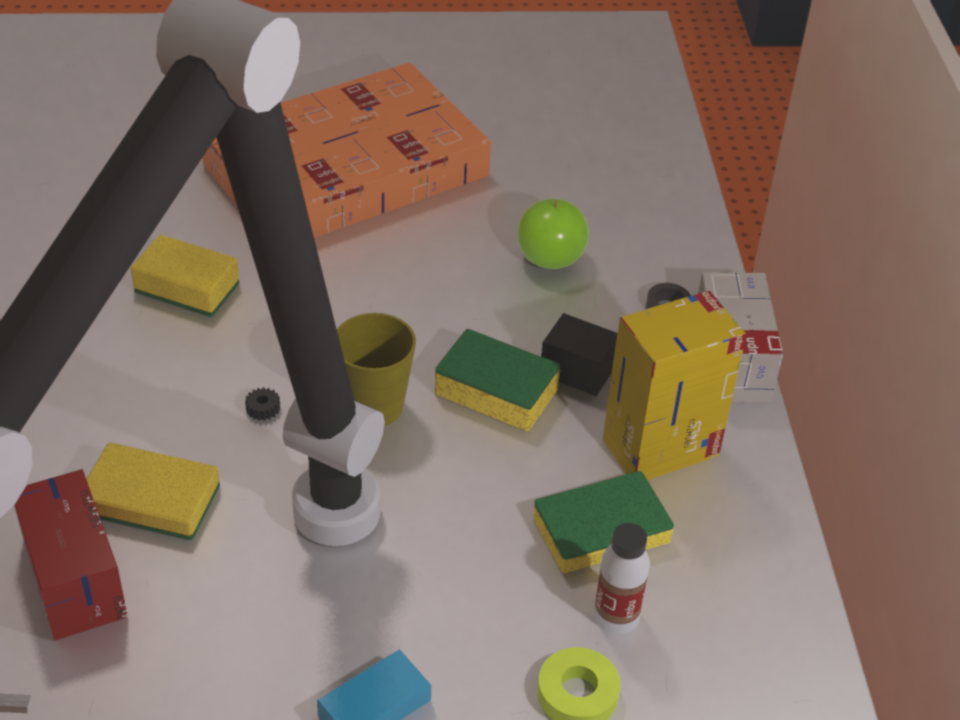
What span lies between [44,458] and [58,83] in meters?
0.647

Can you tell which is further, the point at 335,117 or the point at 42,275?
the point at 335,117

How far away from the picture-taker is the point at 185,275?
1.647 metres

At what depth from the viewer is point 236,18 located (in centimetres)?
96.7

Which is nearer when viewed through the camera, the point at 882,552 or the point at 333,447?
the point at 333,447

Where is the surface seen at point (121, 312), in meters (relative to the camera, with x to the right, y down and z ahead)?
(-0.388, -0.051, 1.656)

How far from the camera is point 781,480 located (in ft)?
4.991

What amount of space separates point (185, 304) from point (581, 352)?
43.5 centimetres

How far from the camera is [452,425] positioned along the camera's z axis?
155.7 cm

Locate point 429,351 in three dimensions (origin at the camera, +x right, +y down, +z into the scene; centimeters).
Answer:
(-5.4, -0.9, 163.2)

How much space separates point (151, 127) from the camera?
964 millimetres

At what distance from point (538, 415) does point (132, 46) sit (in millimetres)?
837

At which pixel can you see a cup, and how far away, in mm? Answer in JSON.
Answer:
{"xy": [378, 350], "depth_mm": 1559}

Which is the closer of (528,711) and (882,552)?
(528,711)

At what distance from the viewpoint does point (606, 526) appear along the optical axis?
1.435 meters

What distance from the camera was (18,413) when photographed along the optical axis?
0.947 meters

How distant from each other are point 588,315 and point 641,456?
250 mm

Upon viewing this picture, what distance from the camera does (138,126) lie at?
0.968 m
